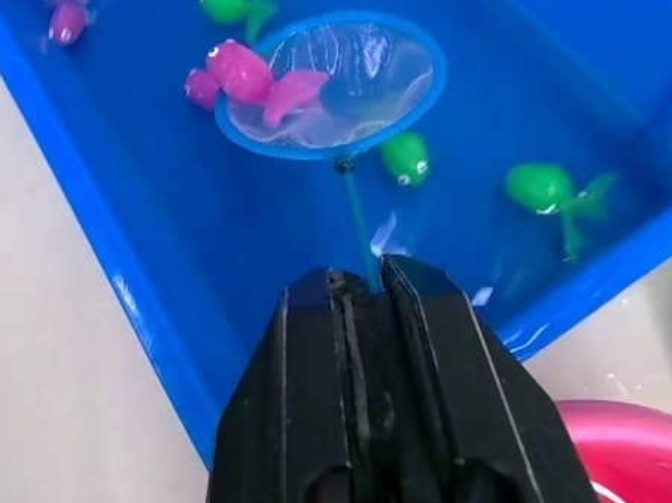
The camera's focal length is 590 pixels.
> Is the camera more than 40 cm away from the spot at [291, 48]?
no
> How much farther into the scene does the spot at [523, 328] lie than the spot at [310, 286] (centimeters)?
6.5 cm
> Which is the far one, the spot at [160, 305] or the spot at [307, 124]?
the spot at [307, 124]
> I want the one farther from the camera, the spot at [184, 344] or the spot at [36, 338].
the spot at [36, 338]
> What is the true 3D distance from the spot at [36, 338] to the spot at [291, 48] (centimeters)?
16.6 cm
